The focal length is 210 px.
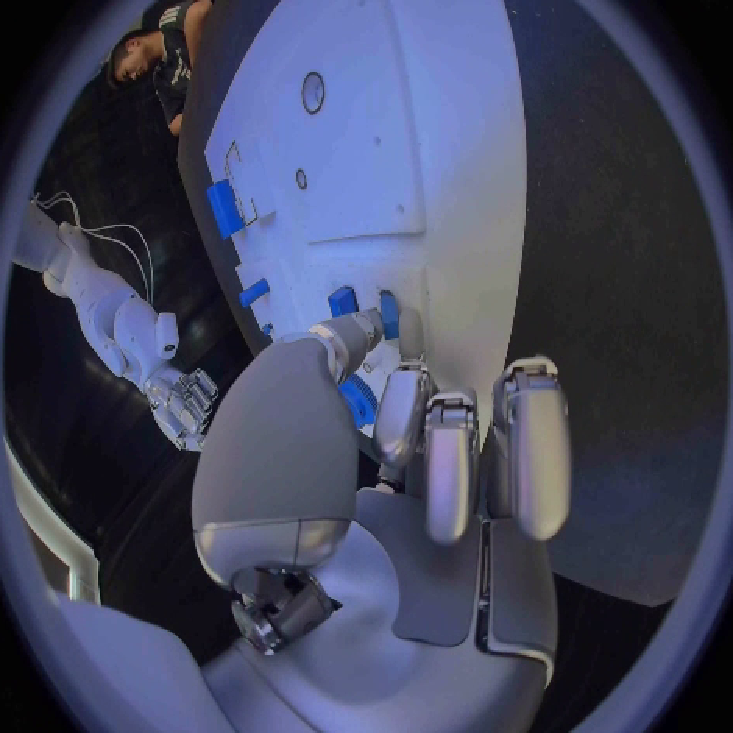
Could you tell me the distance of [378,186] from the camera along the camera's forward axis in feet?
0.344

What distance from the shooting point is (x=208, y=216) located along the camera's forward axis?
12.48 inches

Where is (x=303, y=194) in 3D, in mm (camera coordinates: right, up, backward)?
(-49, 107, -141)

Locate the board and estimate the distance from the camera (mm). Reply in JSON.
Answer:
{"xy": [445, 150], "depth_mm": 79}

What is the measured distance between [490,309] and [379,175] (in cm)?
8.7

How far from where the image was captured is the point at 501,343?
0.371 feet

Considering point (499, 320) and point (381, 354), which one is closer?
point (499, 320)

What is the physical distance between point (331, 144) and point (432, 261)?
0.289 feet

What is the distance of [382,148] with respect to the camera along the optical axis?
0.300 feet

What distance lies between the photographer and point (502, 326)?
0.352 ft

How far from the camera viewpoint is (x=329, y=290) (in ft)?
0.607

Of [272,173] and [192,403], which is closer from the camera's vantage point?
[272,173]

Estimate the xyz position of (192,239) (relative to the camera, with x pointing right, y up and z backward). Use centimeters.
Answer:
(-82.5, 48.4, -74.3)

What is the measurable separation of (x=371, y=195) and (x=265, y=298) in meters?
0.235

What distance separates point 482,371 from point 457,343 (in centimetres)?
2.3

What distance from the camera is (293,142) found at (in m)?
0.121

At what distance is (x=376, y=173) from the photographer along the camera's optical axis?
101 mm

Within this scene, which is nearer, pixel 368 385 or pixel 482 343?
pixel 482 343
